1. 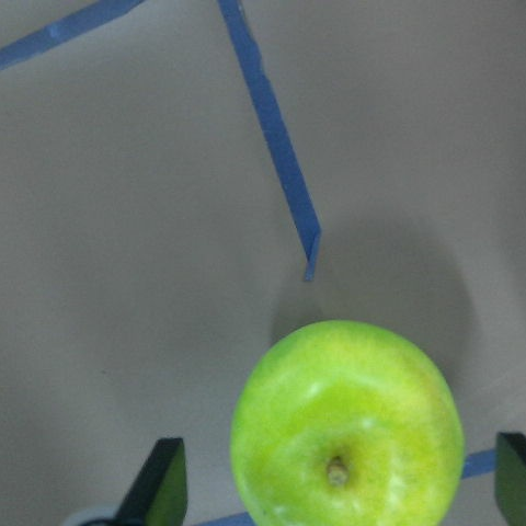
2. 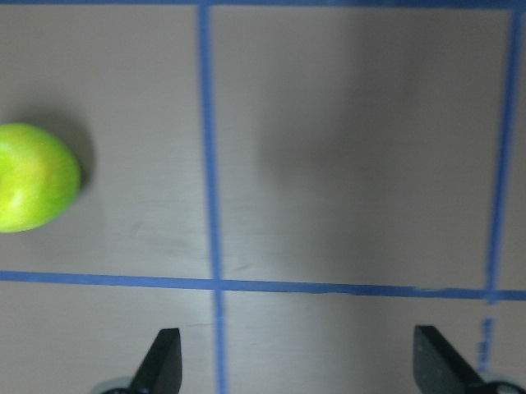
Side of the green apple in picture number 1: right.
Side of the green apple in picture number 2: left.
